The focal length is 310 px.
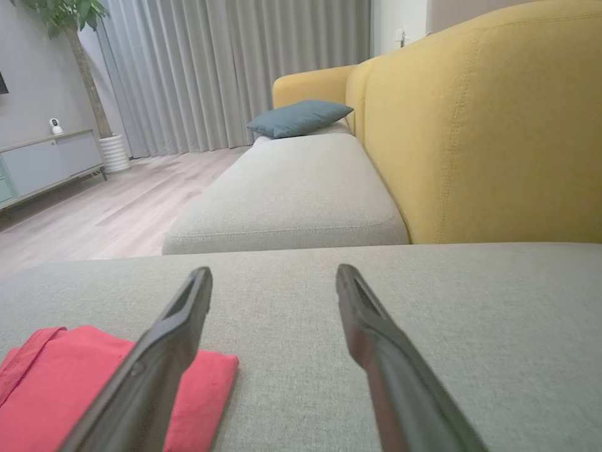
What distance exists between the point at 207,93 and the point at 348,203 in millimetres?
3496

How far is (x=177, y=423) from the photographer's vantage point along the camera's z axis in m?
0.203

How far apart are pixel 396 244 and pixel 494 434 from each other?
18.35 inches

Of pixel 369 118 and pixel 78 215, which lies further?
pixel 78 215

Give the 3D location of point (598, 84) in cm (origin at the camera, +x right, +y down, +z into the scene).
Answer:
(41.1, -19.5, 46.0)

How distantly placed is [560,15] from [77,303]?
30.40 inches

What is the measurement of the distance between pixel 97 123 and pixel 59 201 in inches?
44.50

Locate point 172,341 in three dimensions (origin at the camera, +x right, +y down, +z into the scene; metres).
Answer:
(-0.032, 0.029, 0.073)

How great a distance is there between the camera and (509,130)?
496 mm

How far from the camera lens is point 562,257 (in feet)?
1.381

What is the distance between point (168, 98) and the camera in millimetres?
3666

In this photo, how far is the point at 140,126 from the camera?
381.4 centimetres

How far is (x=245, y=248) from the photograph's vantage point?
0.658 m

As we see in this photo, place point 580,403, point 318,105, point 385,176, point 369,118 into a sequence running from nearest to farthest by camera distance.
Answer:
point 580,403
point 385,176
point 369,118
point 318,105

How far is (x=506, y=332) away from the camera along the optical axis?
11.39 inches

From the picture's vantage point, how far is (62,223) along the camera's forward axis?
1.886m

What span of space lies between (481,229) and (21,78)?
11.322ft

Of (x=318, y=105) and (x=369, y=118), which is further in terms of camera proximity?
(x=318, y=105)

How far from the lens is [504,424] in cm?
21.3

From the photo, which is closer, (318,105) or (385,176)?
(385,176)

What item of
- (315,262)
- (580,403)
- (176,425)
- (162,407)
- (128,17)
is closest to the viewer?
(162,407)

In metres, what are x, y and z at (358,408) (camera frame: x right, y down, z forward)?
(0.044, 0.138, 0.227)

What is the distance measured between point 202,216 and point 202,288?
0.664m
